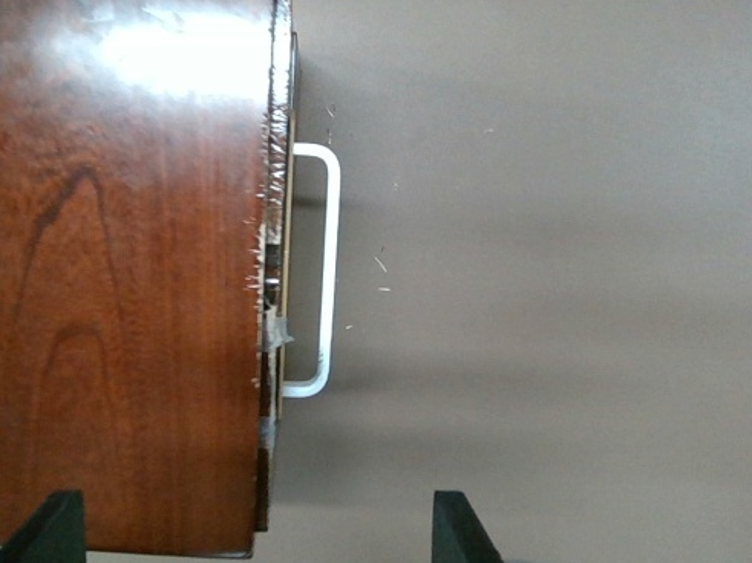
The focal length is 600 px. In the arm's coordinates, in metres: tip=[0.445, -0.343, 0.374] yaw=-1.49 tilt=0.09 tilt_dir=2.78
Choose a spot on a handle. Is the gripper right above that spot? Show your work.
Handle: at (297, 389)
Spot straight below the gripper: (303, 277)
Offset right in the picture ≈ 0.000 m
Offset up in the picture ≈ -0.050 m
Picture right, in the arm's axes = (cos(yaw), sin(yaw)) = (cos(-1.49), sin(-1.49)) = (0.081, -0.997)
Picture up, in the arm's axes = (-sin(yaw), cos(yaw)) = (0.997, 0.081)
Move = offset right × picture right + offset up × picture up = 0.000 × (0.081, -0.997) + (-0.050) × (0.997, 0.081) = (-0.050, -0.004) m
Target = tip + move = (0.445, -0.343) + (-0.050, -0.004) = (0.395, -0.347) m
Distance to move = √((-0.050)² + (-0.004)²) = 0.050 m
Lined up (within 0.02 m)? 0.050 ≥ 0.02, so no
